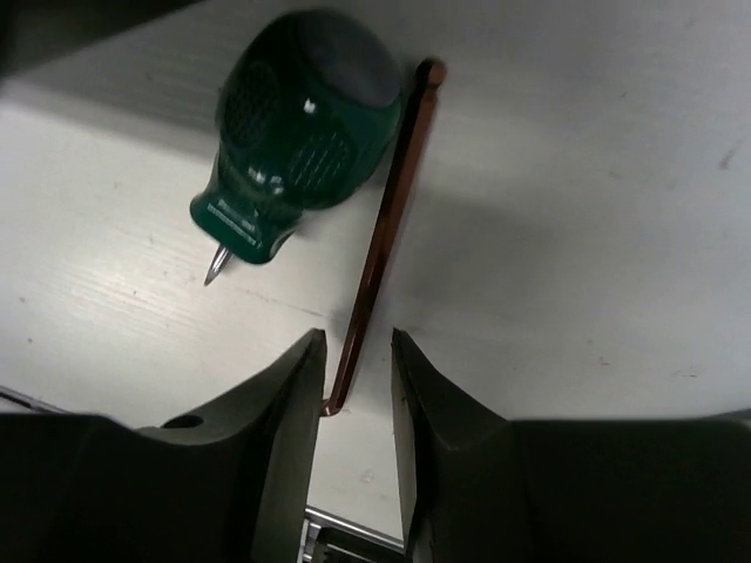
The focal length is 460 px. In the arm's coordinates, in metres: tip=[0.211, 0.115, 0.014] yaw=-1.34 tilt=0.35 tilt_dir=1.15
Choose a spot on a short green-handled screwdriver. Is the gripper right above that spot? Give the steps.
Short green-handled screwdriver: pixel (309, 112)
Going straight down, the gripper lands at: (361, 329)
Offset right in the picture ≈ 0.001 m
Offset up in the picture ≈ 0.080 m
Picture right, in the arm's axes = (cos(yaw), sin(yaw)) = (cos(-1.34), sin(-1.34)) = (0.229, -0.973)
Picture up, in the arm's axes = (-sin(yaw), cos(yaw)) = (0.973, 0.229)
Move = offset right × picture right + offset up × picture up = 0.001 × (0.229, -0.973) + 0.080 × (0.973, 0.229) = (0.078, 0.017) m
New position = tip + move = (0.211, 0.115) + (0.078, 0.017) = (0.289, 0.132) m
Length of the move = √(0.078² + 0.017²) = 0.080 m
Lined up (within 0.02 m)? 0.080 ≥ 0.02, so no
